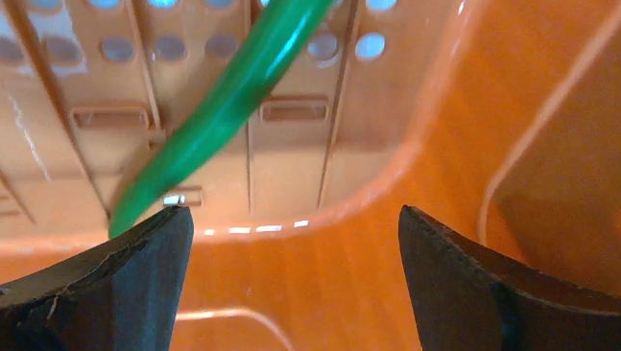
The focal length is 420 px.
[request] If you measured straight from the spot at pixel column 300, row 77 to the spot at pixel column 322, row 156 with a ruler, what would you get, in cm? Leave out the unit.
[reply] 4.4
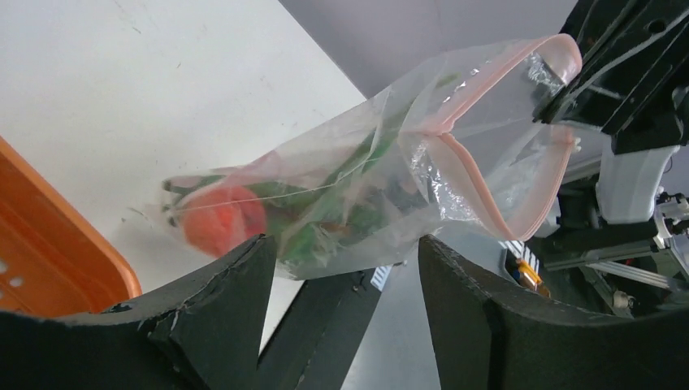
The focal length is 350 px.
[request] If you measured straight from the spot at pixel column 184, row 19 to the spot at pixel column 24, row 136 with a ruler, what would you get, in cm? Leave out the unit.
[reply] 28.7
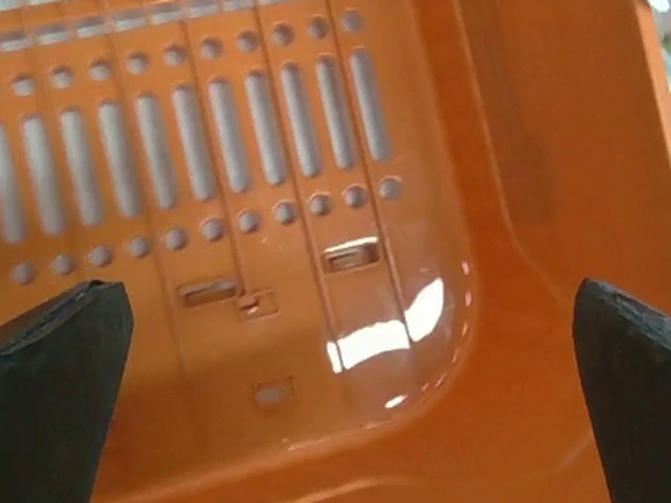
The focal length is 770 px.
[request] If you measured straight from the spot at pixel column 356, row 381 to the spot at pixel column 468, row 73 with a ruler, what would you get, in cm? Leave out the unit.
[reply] 14.0
